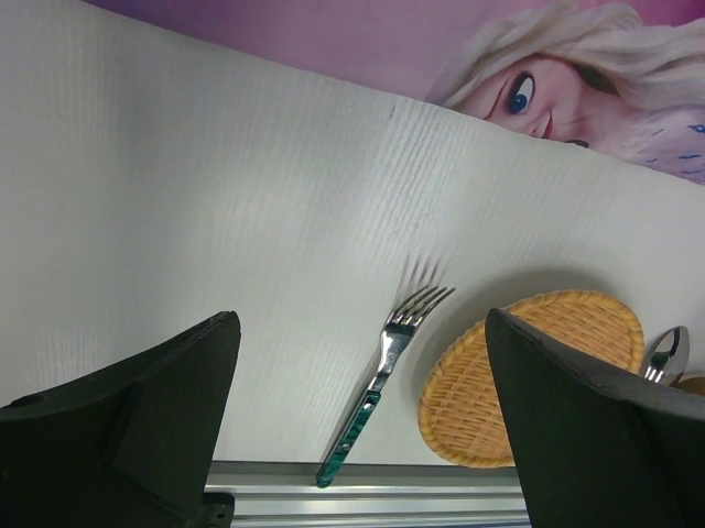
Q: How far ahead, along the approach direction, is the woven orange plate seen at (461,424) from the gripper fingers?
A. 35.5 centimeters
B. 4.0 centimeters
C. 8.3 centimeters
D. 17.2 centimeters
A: B.
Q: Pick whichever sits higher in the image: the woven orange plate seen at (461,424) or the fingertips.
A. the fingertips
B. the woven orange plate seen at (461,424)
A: A.
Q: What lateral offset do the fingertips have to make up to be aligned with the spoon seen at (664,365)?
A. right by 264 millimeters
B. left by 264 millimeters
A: A.
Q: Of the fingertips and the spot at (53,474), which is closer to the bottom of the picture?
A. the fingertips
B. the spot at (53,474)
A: B.
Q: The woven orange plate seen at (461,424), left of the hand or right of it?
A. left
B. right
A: B.
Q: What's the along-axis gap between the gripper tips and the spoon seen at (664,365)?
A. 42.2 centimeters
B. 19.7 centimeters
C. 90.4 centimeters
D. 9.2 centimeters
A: D.
